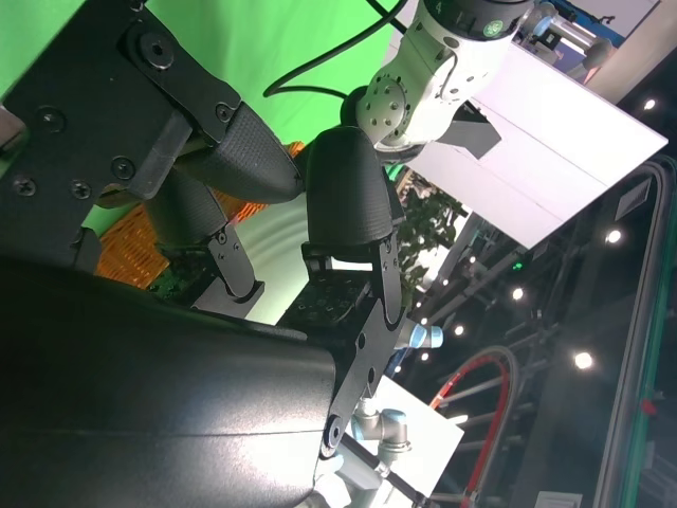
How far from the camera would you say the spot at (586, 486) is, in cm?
284.8 cm.
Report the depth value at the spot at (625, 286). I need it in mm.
3746 mm.
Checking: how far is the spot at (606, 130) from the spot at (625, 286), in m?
2.201 m.
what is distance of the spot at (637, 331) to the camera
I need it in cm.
310.5 cm.
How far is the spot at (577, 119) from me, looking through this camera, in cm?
220.5 cm.
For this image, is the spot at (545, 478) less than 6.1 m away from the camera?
Yes.
